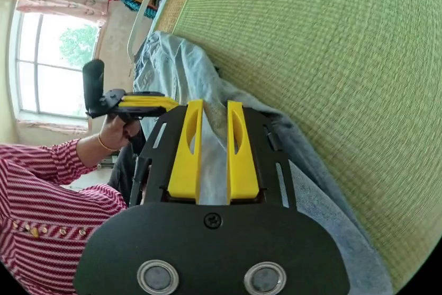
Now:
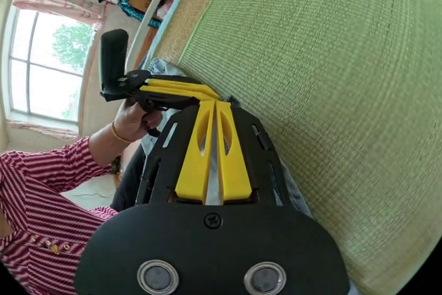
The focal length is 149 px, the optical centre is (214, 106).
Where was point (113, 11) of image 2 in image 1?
[116, 6]
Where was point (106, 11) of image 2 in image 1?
[109, 7]
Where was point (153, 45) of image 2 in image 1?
[153, 26]
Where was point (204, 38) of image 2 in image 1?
[194, 4]
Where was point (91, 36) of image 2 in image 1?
[96, 35]
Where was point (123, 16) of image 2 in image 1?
[126, 11]
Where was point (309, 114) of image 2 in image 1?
[291, 35]
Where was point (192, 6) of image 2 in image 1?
out of view
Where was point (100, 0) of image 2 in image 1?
out of view
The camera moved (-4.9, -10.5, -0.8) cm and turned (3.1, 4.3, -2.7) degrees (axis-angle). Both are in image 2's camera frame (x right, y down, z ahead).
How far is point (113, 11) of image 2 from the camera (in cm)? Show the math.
In image 1: (116, 6)
Lens distortion: too large to triangulate
Depth ~ 217.8 cm
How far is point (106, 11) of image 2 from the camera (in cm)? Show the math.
In image 1: (109, 7)
Lens distortion: too large to triangulate
Depth ~ 209.9 cm
